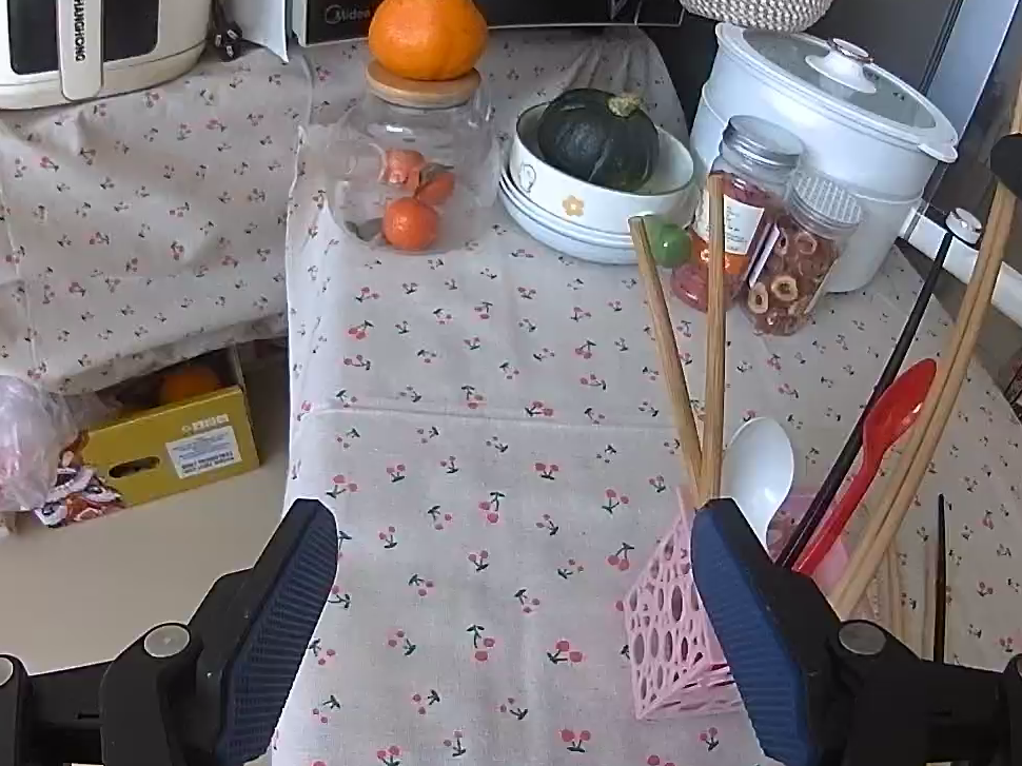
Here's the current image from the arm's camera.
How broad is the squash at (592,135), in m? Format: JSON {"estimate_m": 0.099}
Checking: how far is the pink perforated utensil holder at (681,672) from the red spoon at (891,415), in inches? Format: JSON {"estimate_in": 5.3}
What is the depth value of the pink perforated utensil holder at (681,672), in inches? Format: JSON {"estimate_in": 9.0}
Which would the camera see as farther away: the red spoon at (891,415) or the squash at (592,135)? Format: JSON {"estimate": "squash"}
